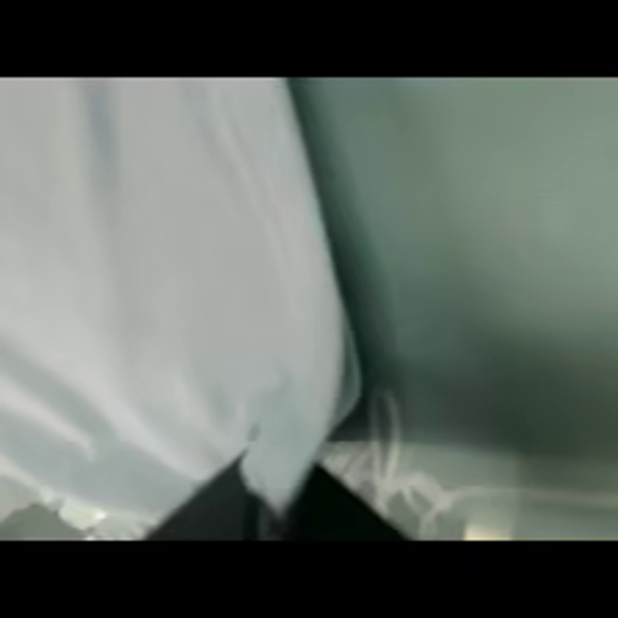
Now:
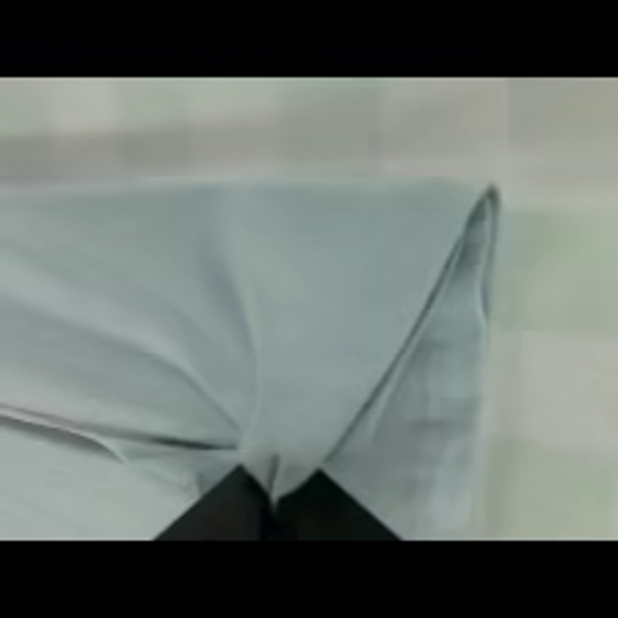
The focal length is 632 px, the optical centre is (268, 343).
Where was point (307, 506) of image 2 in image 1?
on the gripper
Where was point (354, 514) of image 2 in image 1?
on the gripper
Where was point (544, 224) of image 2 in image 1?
out of view
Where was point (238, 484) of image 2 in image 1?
on the gripper
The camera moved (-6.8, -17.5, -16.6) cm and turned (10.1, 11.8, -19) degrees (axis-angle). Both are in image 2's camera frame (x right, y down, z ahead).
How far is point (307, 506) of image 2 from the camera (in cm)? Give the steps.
Same point in image 1: it moves with the camera, so can't triangulate
Depth by eye ~ 14.9 cm
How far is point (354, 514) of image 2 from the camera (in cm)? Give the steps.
Same point in image 1: it moves with the camera, so can't triangulate
Depth by eye ~ 14.3 cm
